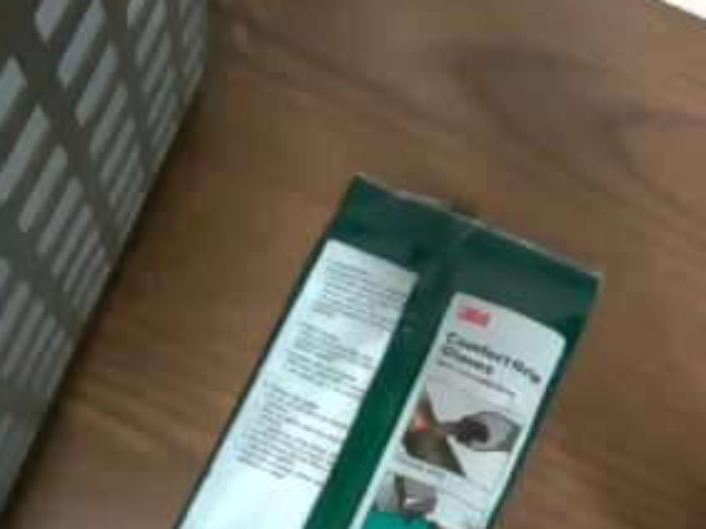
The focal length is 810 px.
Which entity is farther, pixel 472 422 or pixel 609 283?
pixel 609 283

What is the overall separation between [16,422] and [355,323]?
5.96 inches

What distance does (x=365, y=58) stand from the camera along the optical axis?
1.522 feet

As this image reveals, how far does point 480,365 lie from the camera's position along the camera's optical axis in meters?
0.38

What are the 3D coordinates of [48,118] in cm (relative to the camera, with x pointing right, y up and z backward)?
(-7.9, 3.8, -23.6)

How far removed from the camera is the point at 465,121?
455mm

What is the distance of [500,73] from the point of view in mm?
467

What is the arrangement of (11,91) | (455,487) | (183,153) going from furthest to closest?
(183,153) > (455,487) > (11,91)

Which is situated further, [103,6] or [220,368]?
[220,368]

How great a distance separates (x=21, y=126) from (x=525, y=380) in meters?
0.24

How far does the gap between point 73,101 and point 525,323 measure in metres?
0.23

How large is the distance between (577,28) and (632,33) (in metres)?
0.04

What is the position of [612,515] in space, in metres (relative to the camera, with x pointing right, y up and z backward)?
(0.131, -0.126, -0.387)

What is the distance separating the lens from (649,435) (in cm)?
40.1

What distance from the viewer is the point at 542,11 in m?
0.48

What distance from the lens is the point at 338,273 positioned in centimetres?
41.4

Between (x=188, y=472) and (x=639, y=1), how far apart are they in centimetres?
37.7

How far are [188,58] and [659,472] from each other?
0.30 metres

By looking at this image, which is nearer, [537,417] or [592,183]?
[537,417]

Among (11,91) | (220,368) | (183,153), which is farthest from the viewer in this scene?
(183,153)

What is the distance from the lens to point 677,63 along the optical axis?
47.7 cm

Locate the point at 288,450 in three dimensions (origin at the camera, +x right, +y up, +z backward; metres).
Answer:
(-0.028, -0.086, -0.378)

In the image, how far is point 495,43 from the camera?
0.47 metres
